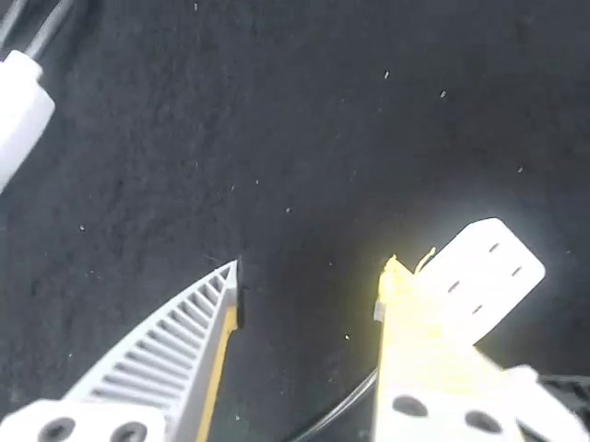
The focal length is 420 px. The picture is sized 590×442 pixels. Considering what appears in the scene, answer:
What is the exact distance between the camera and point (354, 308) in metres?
0.17

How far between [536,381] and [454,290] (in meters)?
0.04

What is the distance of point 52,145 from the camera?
0.581 ft

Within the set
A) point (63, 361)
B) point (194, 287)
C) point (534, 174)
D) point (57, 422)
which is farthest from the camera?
point (534, 174)

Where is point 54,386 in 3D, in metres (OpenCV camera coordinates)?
(-0.087, 0.064, 0.159)

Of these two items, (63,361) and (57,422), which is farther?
(63,361)

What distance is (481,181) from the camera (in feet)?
0.59

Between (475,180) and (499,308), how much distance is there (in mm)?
57

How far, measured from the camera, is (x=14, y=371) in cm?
15.9

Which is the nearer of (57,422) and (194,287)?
(57,422)

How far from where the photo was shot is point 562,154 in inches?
7.30

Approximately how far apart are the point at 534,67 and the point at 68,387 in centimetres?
23.9

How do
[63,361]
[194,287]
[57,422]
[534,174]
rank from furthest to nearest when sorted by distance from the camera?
[534,174] → [63,361] → [194,287] → [57,422]

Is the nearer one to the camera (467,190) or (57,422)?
(57,422)

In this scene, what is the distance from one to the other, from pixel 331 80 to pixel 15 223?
0.477 feet

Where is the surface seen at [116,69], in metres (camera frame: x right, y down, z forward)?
(-0.074, -0.065, 0.186)

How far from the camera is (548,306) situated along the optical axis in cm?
17.2

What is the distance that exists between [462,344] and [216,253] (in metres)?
0.10

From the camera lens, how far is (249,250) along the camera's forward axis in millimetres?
172

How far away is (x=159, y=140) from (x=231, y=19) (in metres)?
0.07

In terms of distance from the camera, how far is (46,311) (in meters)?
0.16

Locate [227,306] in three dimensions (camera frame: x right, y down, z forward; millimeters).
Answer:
(-15, 23, 108)

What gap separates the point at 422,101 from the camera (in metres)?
0.19
